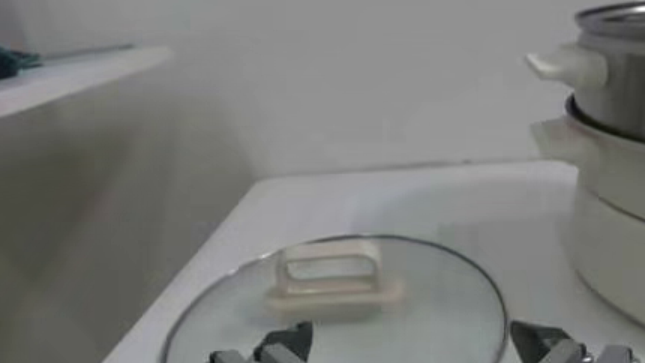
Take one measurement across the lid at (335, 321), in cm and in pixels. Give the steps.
True span ≈ 27.8 cm
Endpoints: (161, 361), (495, 286)
Span in the image = sqrt((495 - 161)^2 + (361 - 286)^2) = 342 px
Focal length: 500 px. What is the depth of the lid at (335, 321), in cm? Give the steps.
Depth = focal length * true span / span in the image = 500 * 27.8 / 342 = 40.6 cm
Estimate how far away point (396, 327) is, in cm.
39.6
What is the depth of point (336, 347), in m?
0.38
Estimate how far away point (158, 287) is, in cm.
86.3
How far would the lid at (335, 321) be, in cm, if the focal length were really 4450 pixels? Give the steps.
Depth = focal length * true span / span in the image = 4450 * 27.8 / 342 = 361.7 cm
